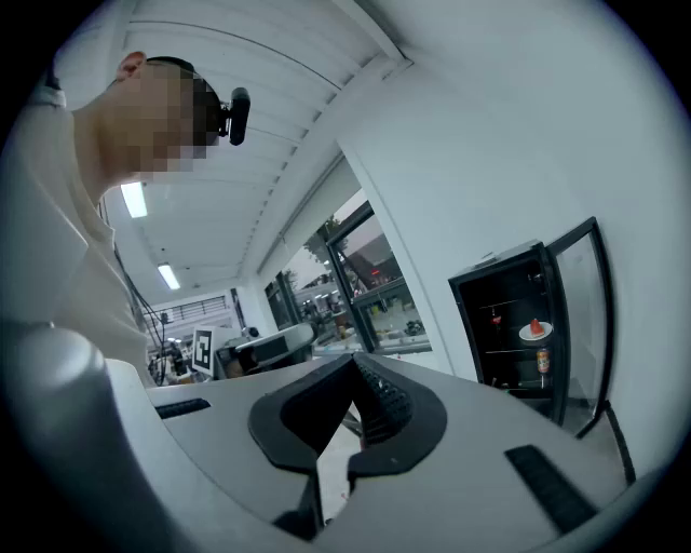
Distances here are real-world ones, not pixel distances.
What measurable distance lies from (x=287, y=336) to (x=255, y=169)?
2221 millimetres

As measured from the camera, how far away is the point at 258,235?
2714 millimetres

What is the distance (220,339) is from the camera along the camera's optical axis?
0.175m

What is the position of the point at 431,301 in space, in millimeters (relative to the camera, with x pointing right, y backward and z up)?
(524, -1013, -184)

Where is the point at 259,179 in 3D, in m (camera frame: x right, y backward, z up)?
(-1.199, -1.773, 1.222)

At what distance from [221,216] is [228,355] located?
2707 mm

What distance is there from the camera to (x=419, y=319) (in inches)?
57.10

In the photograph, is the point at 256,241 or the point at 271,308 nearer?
the point at 256,241

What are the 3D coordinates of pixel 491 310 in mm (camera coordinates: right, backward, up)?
(672, -636, -176)

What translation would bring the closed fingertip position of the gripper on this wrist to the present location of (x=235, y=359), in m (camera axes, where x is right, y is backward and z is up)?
(-0.141, -0.061, -0.055)

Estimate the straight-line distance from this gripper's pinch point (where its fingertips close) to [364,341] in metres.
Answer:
1.824

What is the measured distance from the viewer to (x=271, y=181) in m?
1.899

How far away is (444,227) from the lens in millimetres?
889

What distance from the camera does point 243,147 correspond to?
1.247 m

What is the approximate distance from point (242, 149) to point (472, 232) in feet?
7.117

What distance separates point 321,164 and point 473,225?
1.604m

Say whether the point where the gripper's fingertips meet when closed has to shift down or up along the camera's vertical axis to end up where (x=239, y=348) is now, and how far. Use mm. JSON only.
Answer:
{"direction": "down", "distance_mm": 40}

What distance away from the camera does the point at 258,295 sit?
348.4 cm

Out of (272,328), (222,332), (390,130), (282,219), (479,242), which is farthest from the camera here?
(272,328)

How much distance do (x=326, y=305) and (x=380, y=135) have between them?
78.25 inches

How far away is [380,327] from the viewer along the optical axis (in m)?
1.765

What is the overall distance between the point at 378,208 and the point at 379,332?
1317mm

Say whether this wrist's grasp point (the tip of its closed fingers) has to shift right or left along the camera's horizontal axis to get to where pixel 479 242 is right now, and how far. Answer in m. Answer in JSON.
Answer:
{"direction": "right", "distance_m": 0.721}

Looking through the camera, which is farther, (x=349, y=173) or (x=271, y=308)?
(x=271, y=308)

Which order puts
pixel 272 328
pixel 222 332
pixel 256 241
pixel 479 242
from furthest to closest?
pixel 272 328
pixel 256 241
pixel 479 242
pixel 222 332

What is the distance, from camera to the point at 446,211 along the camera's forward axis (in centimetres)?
86.2
